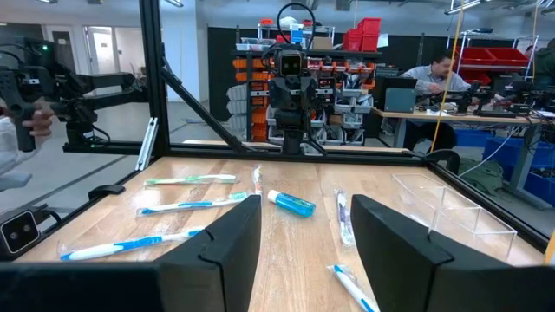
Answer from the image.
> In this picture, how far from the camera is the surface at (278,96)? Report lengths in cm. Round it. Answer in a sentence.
The distance from the camera to the surface at (278,96) is 57 cm.
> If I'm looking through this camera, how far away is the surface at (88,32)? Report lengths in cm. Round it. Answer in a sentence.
Along the camera's viewing axis, the surface at (88,32) is 474 cm out.
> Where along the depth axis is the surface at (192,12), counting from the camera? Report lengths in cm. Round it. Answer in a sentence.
The camera is separated from the surface at (192,12) by 487 cm.
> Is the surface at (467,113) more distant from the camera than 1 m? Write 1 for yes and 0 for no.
1
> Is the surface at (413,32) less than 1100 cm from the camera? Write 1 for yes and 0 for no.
1
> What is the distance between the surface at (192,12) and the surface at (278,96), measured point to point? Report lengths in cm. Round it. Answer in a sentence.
The segment joining the surface at (192,12) and the surface at (278,96) has a length of 516 cm.
